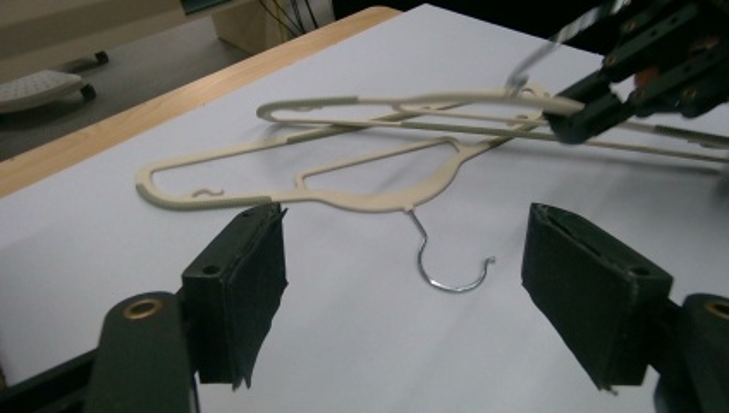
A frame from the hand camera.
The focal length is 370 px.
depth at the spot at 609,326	7.1 cm
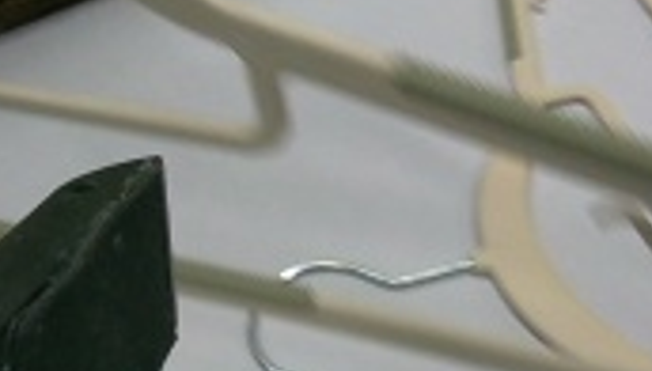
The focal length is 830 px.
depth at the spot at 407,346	25.6 cm
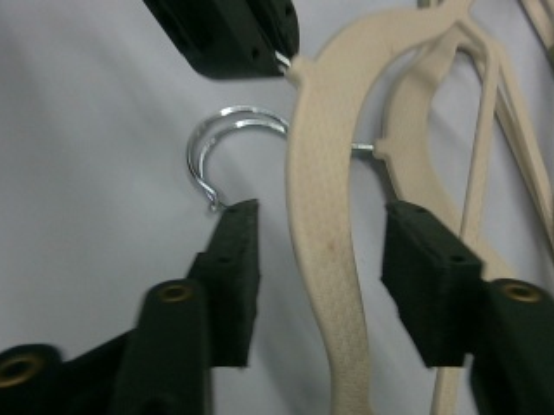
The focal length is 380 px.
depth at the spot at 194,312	6.2 cm
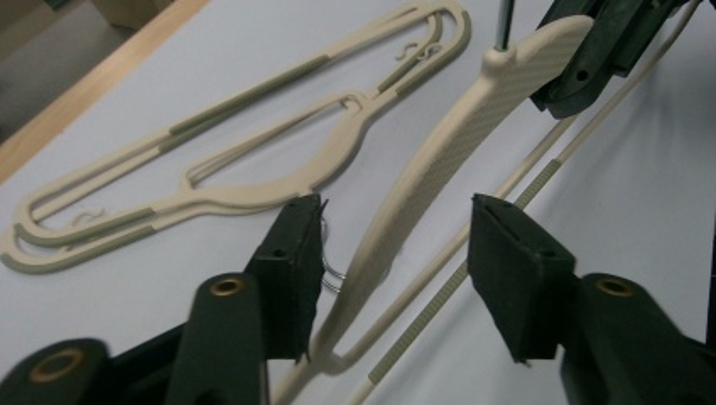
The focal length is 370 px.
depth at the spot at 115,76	41.7 cm
